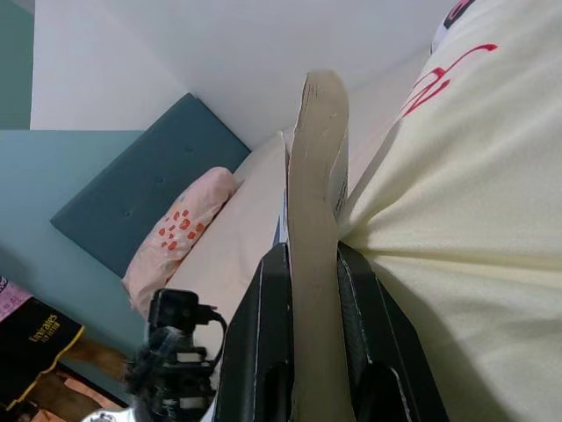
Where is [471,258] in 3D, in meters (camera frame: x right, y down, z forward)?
(0.049, 0.013, 0.090)

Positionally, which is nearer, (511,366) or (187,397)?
(511,366)

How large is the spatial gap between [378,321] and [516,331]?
3.1 centimetres

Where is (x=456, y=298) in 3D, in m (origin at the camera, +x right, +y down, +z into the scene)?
(0.041, 0.022, 0.083)

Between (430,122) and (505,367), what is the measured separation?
0.10 meters

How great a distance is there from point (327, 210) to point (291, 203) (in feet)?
0.04

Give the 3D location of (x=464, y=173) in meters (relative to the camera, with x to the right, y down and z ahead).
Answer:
(0.056, -0.010, 0.108)

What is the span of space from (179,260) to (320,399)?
3.698 feet

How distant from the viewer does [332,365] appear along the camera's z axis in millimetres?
74

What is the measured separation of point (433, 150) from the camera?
12.6 centimetres

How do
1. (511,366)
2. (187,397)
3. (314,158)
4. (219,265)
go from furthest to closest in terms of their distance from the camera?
(219,265) → (187,397) → (314,158) → (511,366)

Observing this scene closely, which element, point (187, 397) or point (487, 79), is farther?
point (187, 397)

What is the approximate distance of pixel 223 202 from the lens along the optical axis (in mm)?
1204

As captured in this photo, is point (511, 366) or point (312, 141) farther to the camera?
point (312, 141)

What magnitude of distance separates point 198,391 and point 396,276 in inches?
9.65

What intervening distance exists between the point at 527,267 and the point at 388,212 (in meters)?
0.04

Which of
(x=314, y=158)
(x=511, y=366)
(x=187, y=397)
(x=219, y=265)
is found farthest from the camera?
(x=219, y=265)

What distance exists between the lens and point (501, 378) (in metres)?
0.07

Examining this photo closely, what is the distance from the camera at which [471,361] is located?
7.6 centimetres

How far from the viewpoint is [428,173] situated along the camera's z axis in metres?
0.12

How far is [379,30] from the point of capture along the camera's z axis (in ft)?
2.75

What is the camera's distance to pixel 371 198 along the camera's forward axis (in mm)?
121

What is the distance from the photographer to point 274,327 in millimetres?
68
